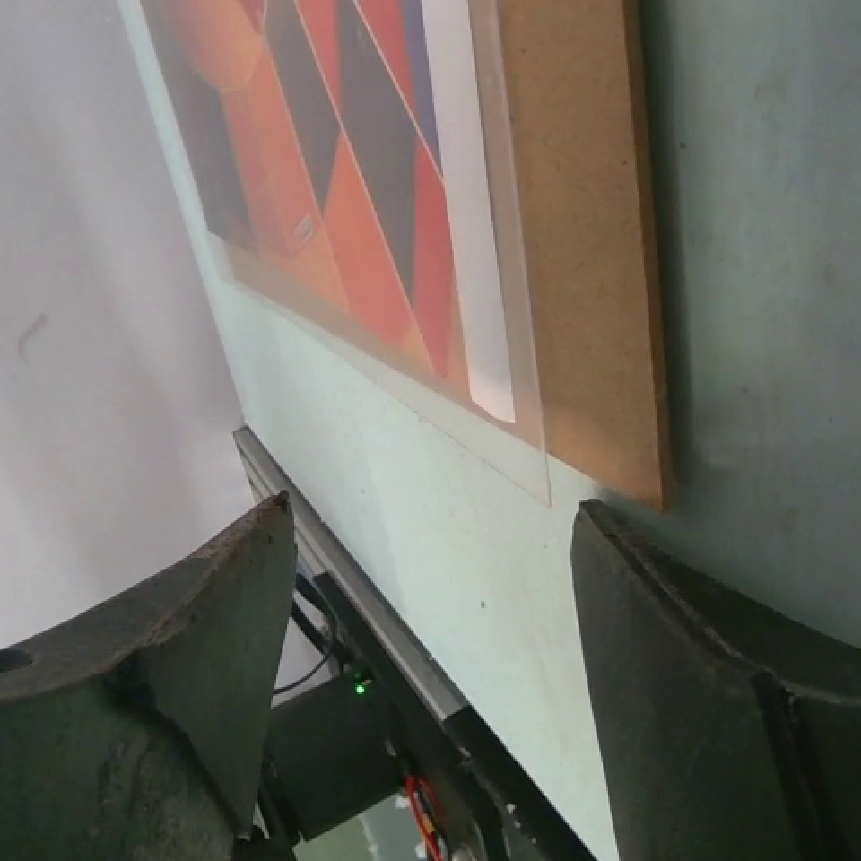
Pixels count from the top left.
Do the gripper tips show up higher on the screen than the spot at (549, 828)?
yes
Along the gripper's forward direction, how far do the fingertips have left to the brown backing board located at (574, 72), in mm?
23 mm
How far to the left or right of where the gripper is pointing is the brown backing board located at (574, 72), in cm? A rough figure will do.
right by 2 cm
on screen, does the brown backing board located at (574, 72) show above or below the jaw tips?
above
